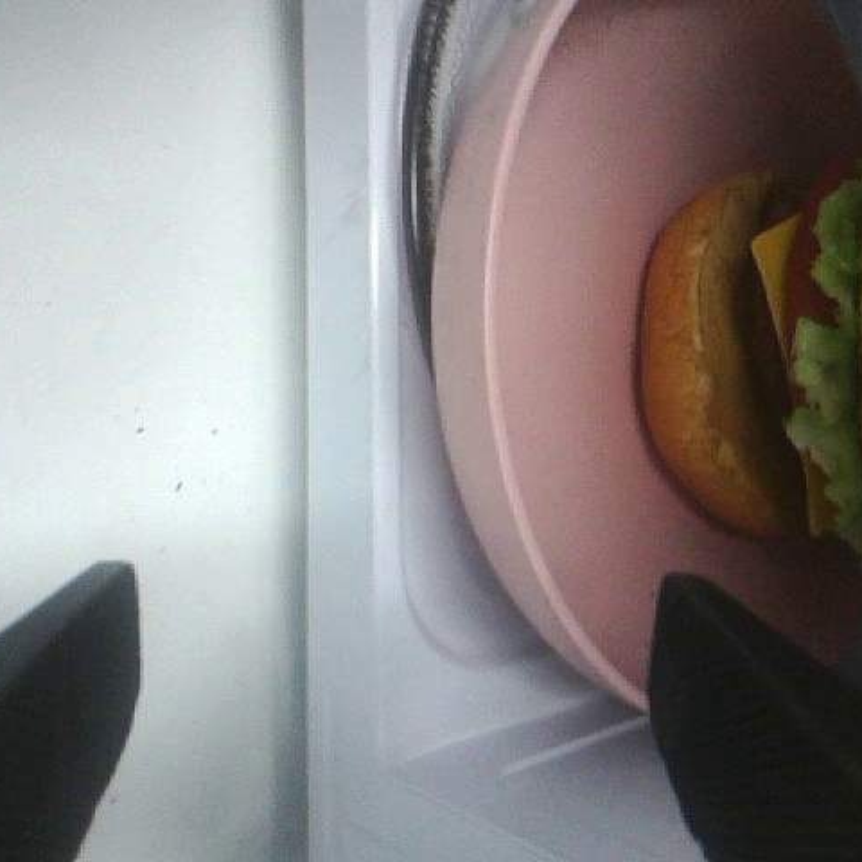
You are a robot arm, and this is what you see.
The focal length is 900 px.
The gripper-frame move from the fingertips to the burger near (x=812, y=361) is 3.4 inches right, 0.4 inches up and 3.1 inches forward.
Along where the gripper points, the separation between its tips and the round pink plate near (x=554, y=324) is 4.3 inches.
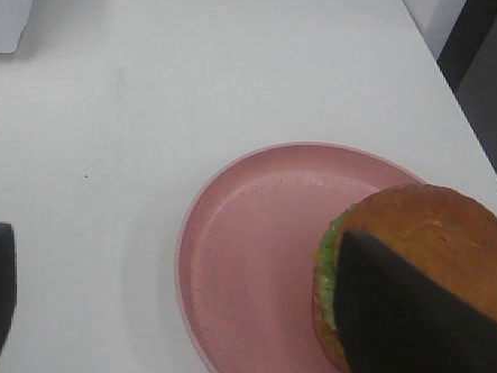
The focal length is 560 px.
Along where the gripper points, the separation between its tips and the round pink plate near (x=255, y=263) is 8.8 inches.
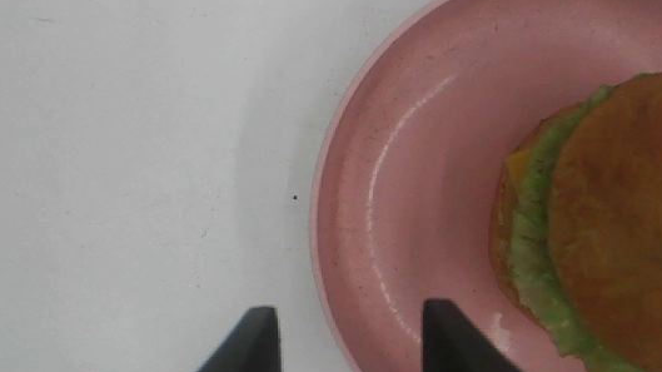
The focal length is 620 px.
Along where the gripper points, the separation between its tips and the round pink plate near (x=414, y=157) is 6.0 inches.
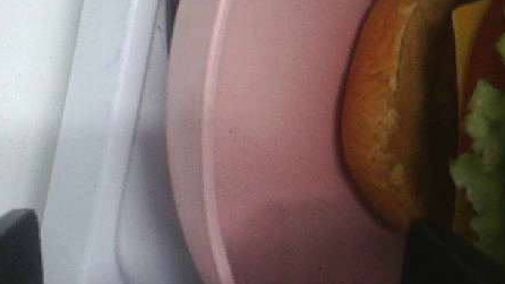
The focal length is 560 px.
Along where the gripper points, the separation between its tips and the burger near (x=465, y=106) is 2.5 inches.
